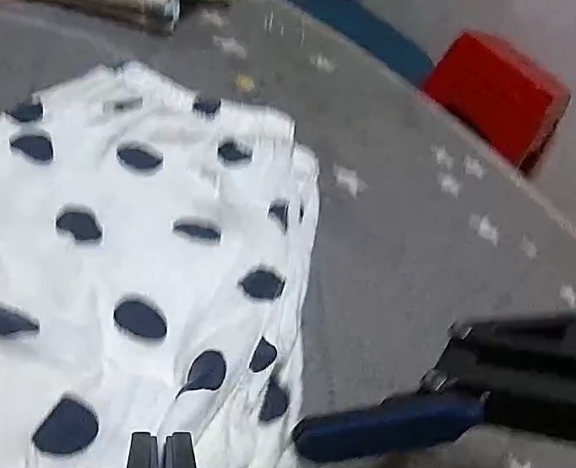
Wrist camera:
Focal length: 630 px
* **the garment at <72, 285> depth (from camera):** 8.7in
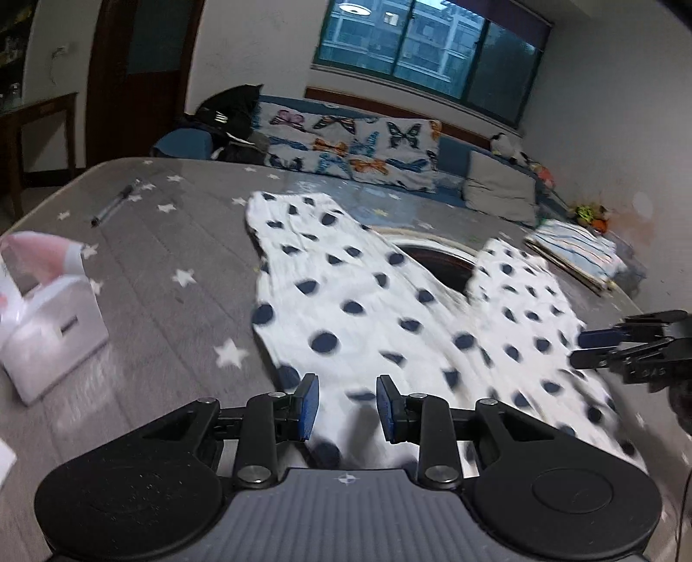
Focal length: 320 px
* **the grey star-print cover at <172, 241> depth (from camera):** 11.8in
